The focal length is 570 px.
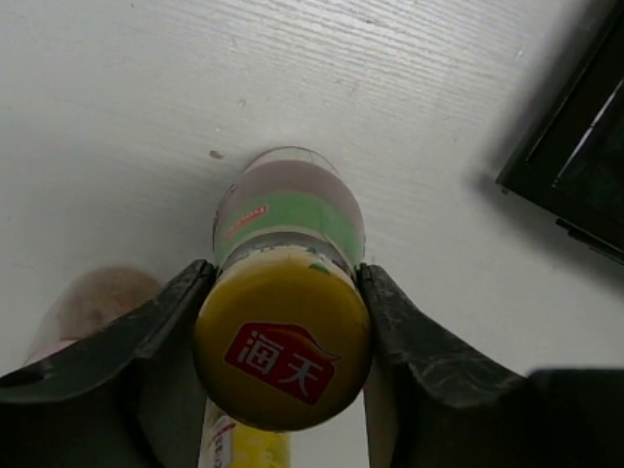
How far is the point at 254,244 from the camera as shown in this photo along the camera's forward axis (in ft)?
0.38

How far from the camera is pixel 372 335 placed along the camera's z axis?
0.10m

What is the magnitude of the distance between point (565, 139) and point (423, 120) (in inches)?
2.74

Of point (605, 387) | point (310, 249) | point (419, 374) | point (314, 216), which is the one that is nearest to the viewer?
point (605, 387)

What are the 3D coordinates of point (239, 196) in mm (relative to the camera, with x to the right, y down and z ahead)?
(-19, -10, 151)

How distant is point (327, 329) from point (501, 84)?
237 mm

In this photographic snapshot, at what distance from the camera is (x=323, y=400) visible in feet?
0.34

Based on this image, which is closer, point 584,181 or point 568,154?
point 568,154

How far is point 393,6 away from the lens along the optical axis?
0.918 ft

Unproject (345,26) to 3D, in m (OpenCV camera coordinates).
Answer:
(0.017, -0.103, 0.280)

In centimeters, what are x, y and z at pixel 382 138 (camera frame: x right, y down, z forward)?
(3.7, -5.0, 29.5)

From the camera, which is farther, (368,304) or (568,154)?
(568,154)

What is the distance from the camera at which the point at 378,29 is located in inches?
11.10

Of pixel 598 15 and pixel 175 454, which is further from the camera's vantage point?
pixel 598 15

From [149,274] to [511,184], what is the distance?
18.9 cm

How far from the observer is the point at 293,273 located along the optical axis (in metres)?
0.10

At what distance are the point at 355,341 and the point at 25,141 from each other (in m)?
0.24

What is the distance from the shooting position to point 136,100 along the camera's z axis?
0.28m

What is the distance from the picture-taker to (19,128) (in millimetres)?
276

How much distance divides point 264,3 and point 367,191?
0.11 metres

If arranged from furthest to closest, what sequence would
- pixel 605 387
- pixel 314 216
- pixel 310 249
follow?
pixel 314 216 > pixel 310 249 > pixel 605 387

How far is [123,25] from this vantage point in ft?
0.88

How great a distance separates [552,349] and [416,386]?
297 mm
